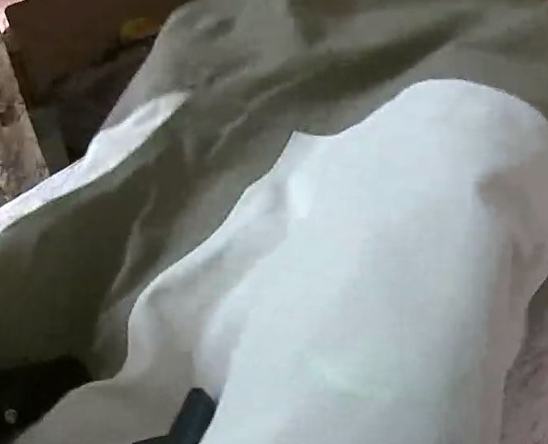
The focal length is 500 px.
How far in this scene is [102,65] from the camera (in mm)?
2344

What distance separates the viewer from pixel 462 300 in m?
0.093

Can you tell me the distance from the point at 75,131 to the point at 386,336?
92.16 inches

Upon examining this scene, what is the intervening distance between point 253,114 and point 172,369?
0.340 feet

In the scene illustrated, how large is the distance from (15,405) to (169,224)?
86mm

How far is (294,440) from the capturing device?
7.4 centimetres

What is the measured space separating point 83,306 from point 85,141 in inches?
86.04

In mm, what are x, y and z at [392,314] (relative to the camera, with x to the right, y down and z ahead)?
(22, 17, 91)

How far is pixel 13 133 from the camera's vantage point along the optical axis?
1210 millimetres

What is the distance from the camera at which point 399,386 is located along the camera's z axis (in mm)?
79

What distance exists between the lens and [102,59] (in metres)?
2.470

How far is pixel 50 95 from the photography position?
2.211 m

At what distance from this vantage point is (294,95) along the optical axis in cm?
19.6

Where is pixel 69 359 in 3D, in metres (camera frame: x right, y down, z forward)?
(-0.074, 0.047, 0.162)

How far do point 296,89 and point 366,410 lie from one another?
147mm

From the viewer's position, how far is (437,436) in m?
0.072

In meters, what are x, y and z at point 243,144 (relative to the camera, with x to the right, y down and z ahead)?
(-0.012, -0.030, 0.192)
